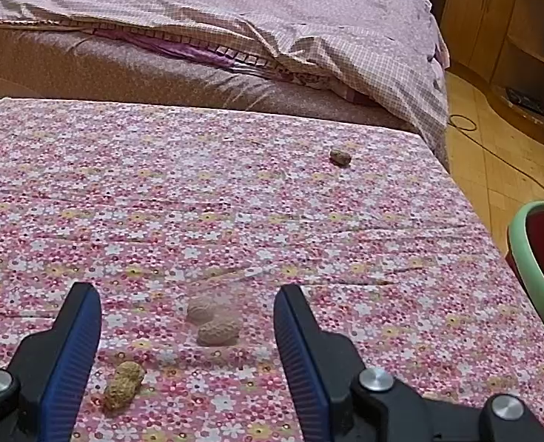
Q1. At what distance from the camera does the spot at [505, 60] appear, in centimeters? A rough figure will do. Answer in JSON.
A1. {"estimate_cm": 245}

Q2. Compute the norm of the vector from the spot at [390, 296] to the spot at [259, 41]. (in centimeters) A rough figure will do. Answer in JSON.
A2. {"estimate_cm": 75}

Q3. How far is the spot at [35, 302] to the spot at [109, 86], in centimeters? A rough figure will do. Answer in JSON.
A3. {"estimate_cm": 86}

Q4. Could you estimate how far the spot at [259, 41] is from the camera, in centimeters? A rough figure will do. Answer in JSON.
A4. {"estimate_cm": 95}

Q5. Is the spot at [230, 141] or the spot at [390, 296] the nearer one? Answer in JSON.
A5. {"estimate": "spot at [390, 296]"}

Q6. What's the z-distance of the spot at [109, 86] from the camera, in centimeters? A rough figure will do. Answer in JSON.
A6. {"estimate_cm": 102}

